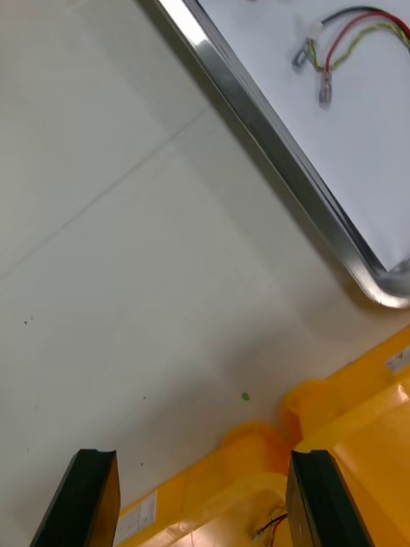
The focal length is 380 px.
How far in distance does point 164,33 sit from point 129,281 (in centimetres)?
16.5

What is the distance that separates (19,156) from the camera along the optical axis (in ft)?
0.84

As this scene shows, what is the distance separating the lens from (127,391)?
0.993 feet

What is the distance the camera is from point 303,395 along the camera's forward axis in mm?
295

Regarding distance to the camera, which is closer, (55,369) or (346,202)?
(346,202)

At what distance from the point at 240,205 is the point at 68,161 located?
12.1 cm

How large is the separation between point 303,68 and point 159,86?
9.3cm

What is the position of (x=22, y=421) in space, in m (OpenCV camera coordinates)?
(-0.151, 0.123, 0.312)

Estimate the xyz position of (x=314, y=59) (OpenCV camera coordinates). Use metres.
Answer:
(0.069, -0.136, 0.241)

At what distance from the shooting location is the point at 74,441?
1.037ft

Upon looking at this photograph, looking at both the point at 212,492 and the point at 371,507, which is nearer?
the point at 212,492

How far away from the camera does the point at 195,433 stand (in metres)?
0.32

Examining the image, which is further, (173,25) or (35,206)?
(35,206)

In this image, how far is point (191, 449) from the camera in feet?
1.05

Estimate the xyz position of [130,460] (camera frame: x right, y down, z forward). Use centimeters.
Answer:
(-6.4, 16.0, 32.3)

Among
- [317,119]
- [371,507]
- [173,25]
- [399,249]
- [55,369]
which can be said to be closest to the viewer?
[173,25]

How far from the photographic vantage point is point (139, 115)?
0.824 feet

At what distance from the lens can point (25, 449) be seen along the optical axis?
31.9 cm

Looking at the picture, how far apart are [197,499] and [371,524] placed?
157 mm

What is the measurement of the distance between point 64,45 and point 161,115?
0.242 ft

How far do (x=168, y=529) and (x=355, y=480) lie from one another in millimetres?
169

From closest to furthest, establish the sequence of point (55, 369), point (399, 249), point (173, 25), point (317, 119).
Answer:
point (173, 25), point (317, 119), point (399, 249), point (55, 369)

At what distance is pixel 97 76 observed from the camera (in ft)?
0.80
